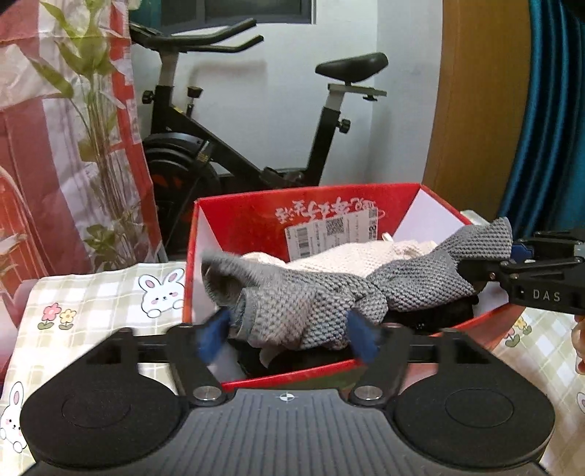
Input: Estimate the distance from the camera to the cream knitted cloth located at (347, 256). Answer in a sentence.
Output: It's 26.9 cm away.
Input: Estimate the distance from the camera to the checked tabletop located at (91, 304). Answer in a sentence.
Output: It's 32.7 cm away.
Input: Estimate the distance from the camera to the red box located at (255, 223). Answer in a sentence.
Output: It's 33.4 cm away.
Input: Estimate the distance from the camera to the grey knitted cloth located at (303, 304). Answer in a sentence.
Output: It's 15.5 cm away.
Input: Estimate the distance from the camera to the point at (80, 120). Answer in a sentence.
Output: It's 44.6 cm away.
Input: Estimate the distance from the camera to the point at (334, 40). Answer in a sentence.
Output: It's 91.5 cm away.
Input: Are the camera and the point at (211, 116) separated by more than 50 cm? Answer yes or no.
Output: Yes.
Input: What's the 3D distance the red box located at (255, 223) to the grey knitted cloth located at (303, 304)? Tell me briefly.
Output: Straight line: 19.6 cm.
